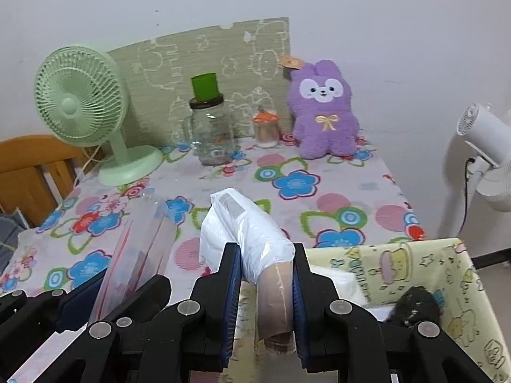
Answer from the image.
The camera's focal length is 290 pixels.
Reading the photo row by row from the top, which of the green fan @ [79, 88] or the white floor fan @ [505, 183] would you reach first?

the green fan

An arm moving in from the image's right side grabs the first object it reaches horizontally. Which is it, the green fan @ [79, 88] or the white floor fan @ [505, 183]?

the white floor fan

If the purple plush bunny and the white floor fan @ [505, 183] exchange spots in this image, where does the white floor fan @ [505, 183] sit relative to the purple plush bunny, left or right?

left

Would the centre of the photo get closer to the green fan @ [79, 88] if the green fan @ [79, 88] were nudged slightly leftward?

no

